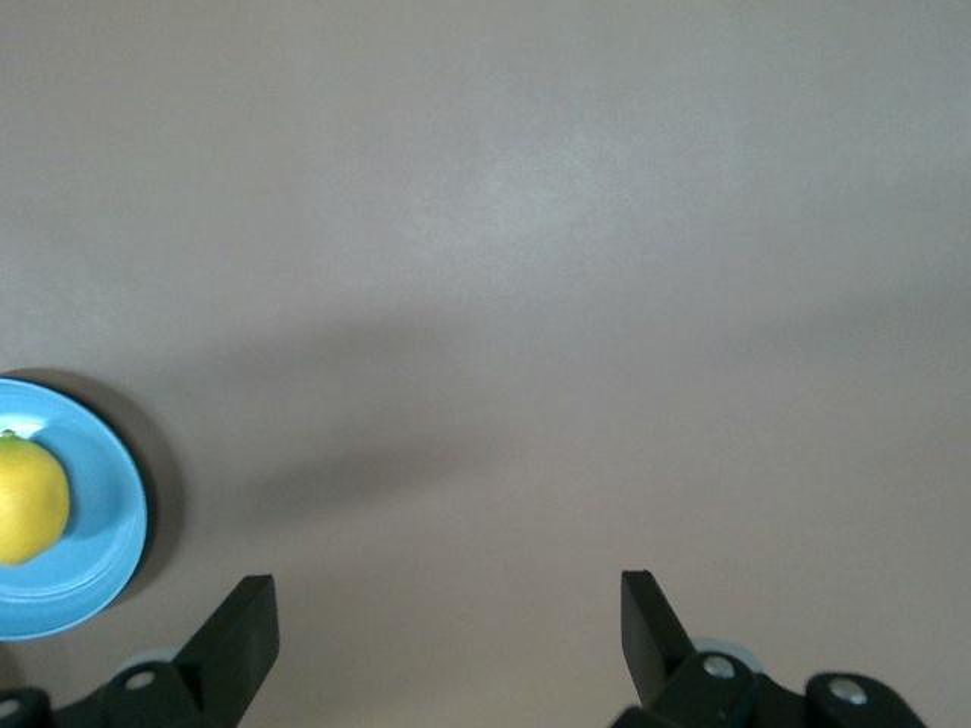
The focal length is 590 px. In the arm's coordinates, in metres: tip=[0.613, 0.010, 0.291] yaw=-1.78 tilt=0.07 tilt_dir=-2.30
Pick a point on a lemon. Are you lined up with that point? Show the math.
Lemon: pixel (35, 499)
Going straight down, the gripper lands at: (449, 387)
Offset right in the picture ≈ -0.281 m
Offset up in the picture ≈ -0.062 m
Picture right, in the arm's axes = (cos(yaw), sin(yaw)) = (cos(-1.78), sin(-1.78)) = (-0.208, -0.978)
Picture up, in the arm's axes = (-sin(yaw), cos(yaw)) = (0.978, -0.208)
Move = offset right × picture right + offset up × picture up = -0.281 × (-0.208, -0.978) + (-0.062) × (0.978, -0.208) = (-0.002, 0.288) m
Target = tip + move = (0.613, 0.010) + (-0.002, 0.288) = (0.611, 0.298) m
Distance to move = √((-0.002)² + 0.288²) = 0.288 m
Lined up (within 0.02 m)? 0.288 ≥ 0.02, so no
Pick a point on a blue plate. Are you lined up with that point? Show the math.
Blue plate: pixel (62, 587)
Going straight down, the gripper lands at: (449, 387)
Offset right in the picture ≈ -0.299 m
Offset up in the picture ≈ -0.147 m
Picture right, in the arm's axes = (cos(yaw), sin(yaw)) = (cos(-1.78), sin(-1.78)) = (-0.208, -0.978)
Picture up, in the arm's axes = (-sin(yaw), cos(yaw)) = (0.978, -0.208)
Move = offset right × picture right + offset up × picture up = -0.299 × (-0.208, -0.978) + (-0.147) × (0.978, -0.208) = (-0.082, 0.323) m
Target = tip + move = (0.613, 0.010) + (-0.082, 0.323) = (0.531, 0.333) m
Distance to move = √((-0.082)² + 0.323²) = 0.333 m
Lined up (within 0.02 m)? 0.333 ≥ 0.02, so no
